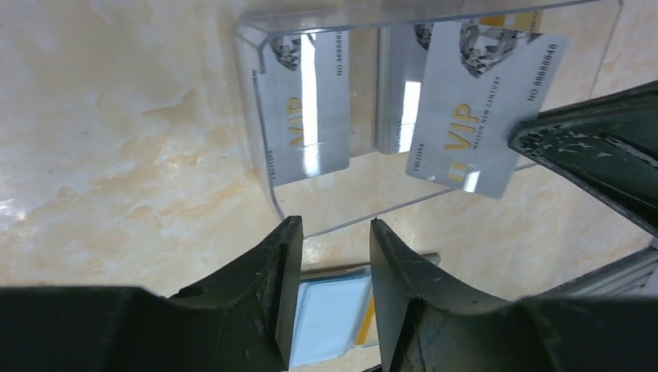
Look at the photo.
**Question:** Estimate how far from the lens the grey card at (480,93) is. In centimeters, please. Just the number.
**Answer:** 16.1

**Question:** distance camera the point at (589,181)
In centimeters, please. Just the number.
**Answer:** 15.1

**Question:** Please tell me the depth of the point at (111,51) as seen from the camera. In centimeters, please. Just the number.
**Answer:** 15.7

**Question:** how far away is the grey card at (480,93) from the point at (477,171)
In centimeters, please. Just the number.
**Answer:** 4.2

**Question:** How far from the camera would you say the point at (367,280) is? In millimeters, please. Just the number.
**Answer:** 290

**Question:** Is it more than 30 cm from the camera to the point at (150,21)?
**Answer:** nope

